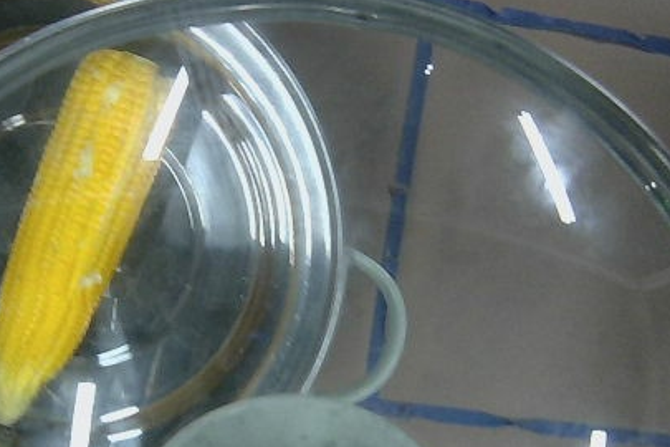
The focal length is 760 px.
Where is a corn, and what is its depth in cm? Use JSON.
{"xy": [93, 179], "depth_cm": 34.1}
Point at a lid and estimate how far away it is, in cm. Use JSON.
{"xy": [574, 381], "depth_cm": 47.6}
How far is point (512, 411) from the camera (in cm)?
47.5
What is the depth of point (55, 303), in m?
0.351
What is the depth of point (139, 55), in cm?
34.1
